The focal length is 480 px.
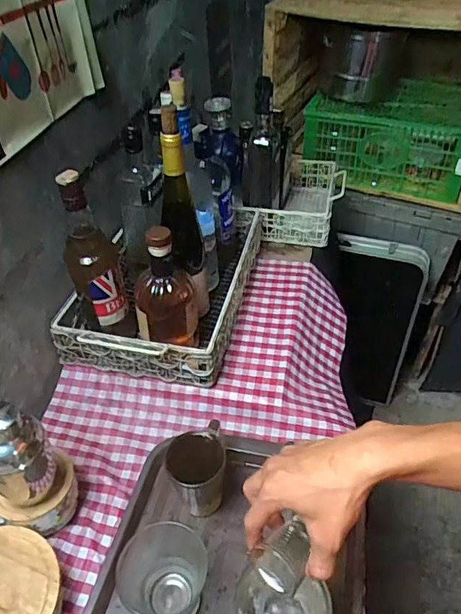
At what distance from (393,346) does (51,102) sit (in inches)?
45.36

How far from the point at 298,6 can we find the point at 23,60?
686 mm

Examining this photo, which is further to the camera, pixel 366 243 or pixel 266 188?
pixel 366 243

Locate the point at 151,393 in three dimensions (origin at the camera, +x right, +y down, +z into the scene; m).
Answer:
(-0.121, 0.134, 0.745)

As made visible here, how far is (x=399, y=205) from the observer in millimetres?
1201

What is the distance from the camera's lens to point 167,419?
0.734 metres

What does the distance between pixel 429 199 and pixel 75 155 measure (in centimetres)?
86.1

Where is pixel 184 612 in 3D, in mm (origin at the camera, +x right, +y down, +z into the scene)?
(-53, 347, 546)

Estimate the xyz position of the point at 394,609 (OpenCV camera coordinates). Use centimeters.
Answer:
(38.0, 70.4, 110.5)

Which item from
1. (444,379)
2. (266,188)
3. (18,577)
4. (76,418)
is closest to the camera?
(18,577)

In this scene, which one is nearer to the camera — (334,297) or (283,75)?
(334,297)

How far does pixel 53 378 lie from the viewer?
0.760m

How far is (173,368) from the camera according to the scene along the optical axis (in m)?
0.713

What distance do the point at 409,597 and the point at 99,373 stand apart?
3.075ft

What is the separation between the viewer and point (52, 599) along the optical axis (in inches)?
20.43

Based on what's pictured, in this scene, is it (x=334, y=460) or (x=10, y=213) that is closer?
(x=334, y=460)

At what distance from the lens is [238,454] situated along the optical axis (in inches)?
26.93

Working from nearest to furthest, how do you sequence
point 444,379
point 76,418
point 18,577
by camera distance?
point 18,577 → point 76,418 → point 444,379

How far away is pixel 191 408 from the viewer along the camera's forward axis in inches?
28.92

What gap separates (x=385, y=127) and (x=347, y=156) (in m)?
0.114

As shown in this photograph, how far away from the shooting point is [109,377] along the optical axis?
756 millimetres

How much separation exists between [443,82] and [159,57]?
682 millimetres

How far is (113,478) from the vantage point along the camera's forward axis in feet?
2.168
